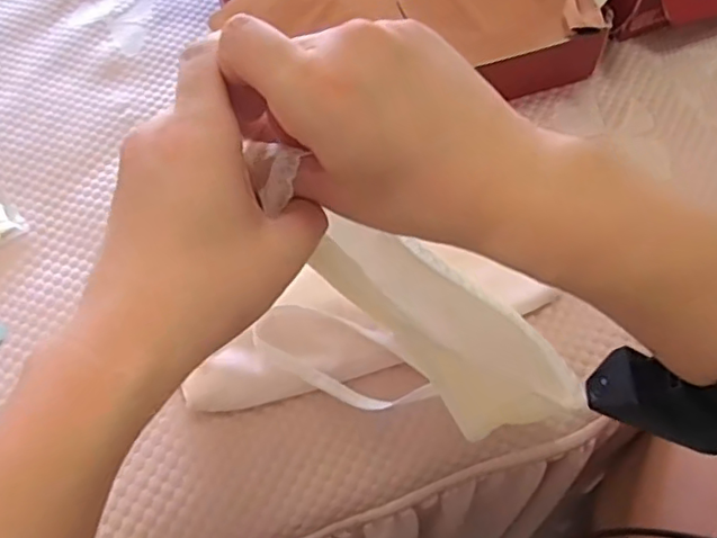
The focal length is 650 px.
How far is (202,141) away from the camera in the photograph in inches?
10.07

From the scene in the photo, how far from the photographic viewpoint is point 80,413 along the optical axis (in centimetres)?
22.1

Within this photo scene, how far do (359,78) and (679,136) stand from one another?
19.45 inches

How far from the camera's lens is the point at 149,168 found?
0.250m

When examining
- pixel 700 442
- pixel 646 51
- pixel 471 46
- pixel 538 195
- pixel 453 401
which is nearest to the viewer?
pixel 538 195

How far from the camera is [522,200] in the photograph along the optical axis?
0.247 meters

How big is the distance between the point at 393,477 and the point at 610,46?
0.506 m

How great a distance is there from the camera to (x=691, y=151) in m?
0.611

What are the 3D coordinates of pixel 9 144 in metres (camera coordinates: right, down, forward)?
(-0.354, -0.127, 0.649)

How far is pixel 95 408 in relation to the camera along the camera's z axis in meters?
0.223

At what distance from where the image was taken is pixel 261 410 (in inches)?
19.58

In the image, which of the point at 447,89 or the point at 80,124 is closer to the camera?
the point at 447,89

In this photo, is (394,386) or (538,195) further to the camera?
(394,386)

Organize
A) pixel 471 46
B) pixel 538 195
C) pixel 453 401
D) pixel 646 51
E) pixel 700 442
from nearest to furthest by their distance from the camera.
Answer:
pixel 538 195, pixel 700 442, pixel 453 401, pixel 471 46, pixel 646 51

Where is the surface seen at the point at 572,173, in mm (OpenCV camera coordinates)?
(82, -37, 246)

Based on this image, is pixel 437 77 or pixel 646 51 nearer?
pixel 437 77

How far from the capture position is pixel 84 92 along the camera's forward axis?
0.685 meters

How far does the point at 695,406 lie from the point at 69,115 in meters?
0.630

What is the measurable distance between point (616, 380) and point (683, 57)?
504 mm

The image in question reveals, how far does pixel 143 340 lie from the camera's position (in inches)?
9.16

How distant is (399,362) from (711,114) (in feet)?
1.338

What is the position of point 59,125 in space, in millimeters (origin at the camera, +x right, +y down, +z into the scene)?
(-311, -149, 663)
